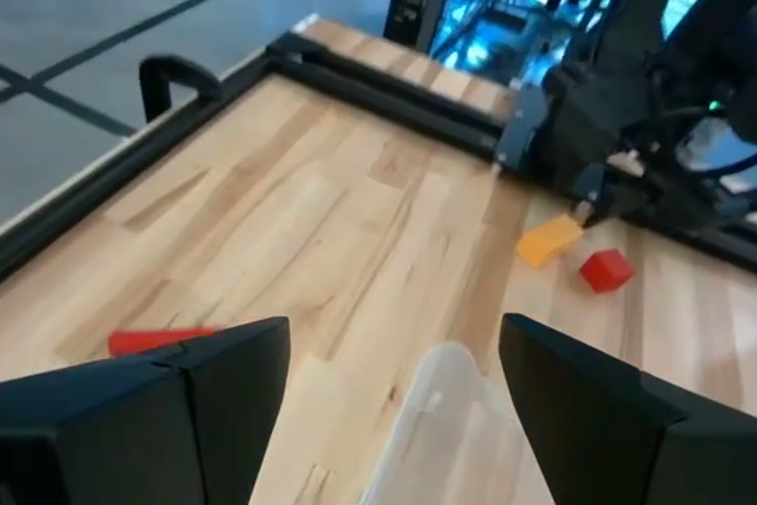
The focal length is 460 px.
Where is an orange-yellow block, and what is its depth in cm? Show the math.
Position in the image: (546, 240)
Endpoints: (521, 257), (577, 222)
Apparent size = sqrt((577 - 521)^2 + (257 - 222)^2) = 66 px
Real size ≈ 6.8 cm
Depth = focal length * real size / apparent size = 460 * 6.8 / 66 = 47.4 cm
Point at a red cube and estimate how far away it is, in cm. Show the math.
Position in the image: (607, 271)
Endpoints: (589, 284), (623, 257)
Apparent size = sqrt((623 - 589)^2 + (284 - 257)^2) = 43 px
Real size ≈ 3.9 cm
Depth = focal length * real size / apparent size = 460 * 3.9 / 43 = 41.7 cm
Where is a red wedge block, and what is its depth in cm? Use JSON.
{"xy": [128, 341], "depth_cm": 30.5}
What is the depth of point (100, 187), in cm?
40.1
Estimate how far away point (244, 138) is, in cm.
49.2
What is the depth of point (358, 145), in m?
0.520
